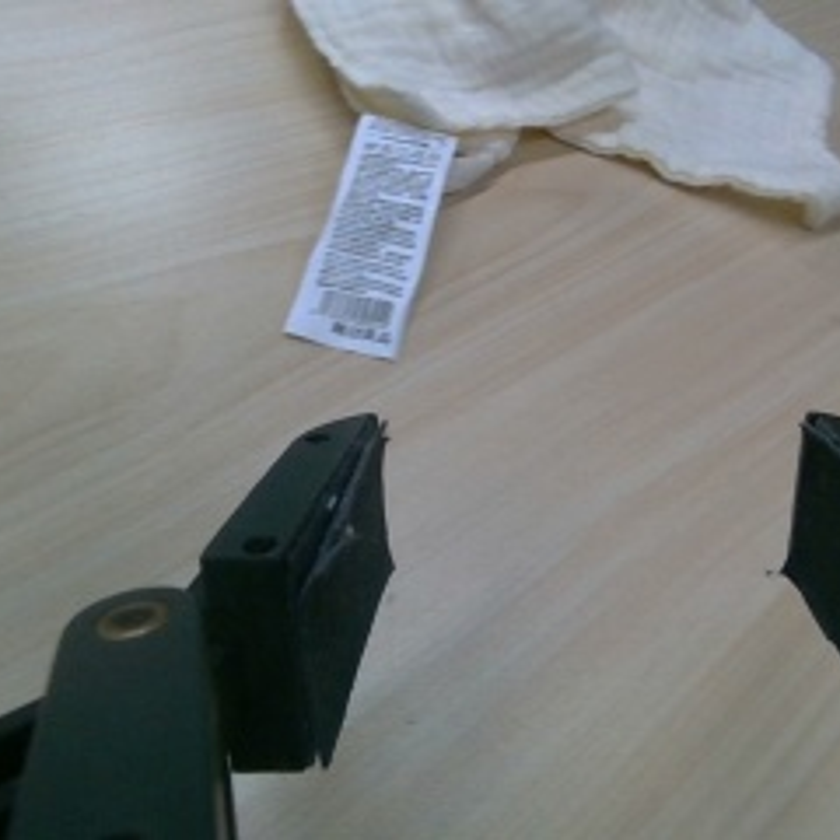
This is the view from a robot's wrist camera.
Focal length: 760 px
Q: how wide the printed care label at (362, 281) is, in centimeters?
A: 2.7 centimeters.
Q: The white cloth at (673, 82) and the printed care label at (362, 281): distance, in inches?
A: 7.4 inches.
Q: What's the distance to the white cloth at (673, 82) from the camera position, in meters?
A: 0.317 meters.
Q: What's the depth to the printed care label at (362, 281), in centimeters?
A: 20.3 centimeters.
